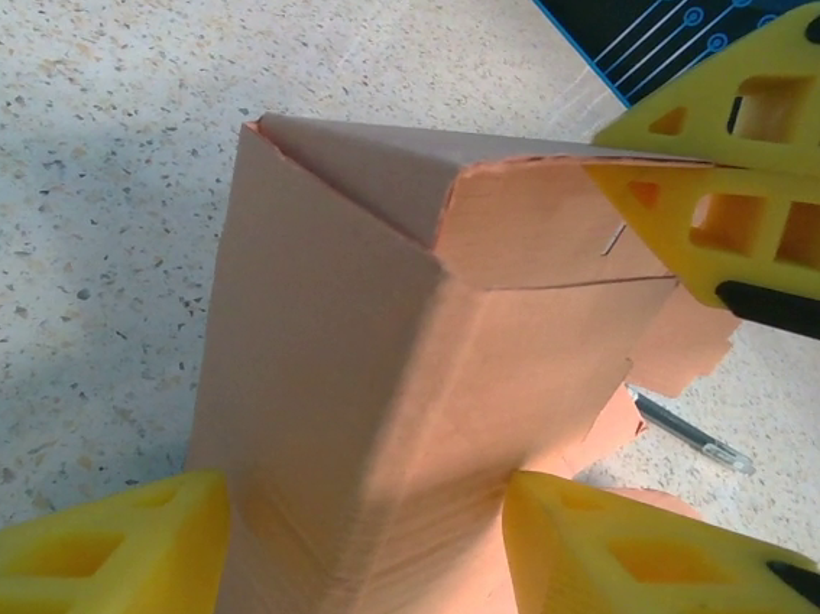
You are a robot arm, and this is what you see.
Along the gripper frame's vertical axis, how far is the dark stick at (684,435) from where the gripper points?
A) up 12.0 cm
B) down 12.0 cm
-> B
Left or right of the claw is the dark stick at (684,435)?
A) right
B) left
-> A
